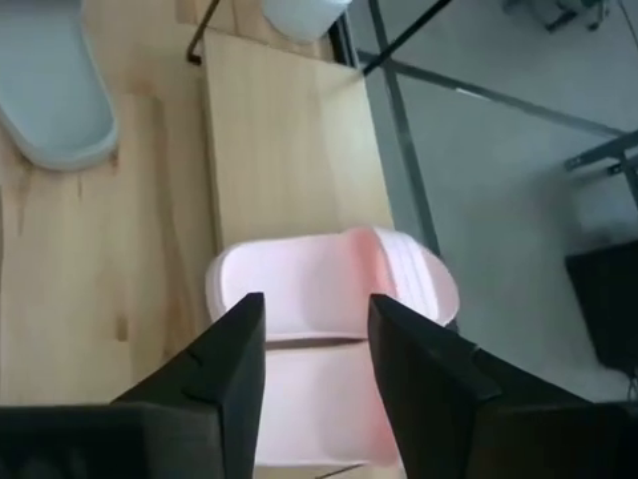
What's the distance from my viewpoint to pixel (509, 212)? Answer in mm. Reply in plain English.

The range from the camera to pixel (509, 212) is 2332 mm.

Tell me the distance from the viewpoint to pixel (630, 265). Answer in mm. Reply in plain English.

The distance from the camera to pixel (630, 265) is 2245 mm.

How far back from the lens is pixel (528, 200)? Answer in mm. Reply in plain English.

Pixel (528, 200) has a depth from the camera of 2468 mm.

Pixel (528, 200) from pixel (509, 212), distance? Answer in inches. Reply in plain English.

From pixel (528, 200) to pixel (509, 212) it is 8.7 in.

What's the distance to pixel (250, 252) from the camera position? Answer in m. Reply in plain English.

The range from the camera to pixel (250, 252) is 0.325 m.

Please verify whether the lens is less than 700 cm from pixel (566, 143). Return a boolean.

true

